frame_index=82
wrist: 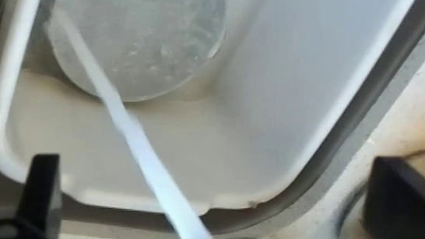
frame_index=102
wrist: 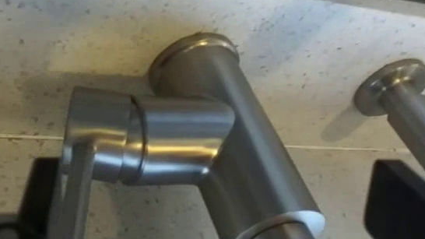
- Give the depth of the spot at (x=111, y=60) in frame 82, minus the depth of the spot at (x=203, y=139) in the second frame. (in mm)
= 279
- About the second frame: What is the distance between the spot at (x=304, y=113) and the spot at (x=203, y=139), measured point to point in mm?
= 162
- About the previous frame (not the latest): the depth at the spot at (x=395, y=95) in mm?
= 523
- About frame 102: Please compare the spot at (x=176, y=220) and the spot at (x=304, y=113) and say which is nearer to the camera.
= spot at (x=176, y=220)
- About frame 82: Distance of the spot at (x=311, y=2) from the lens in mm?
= 578
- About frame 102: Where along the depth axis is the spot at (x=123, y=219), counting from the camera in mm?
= 325
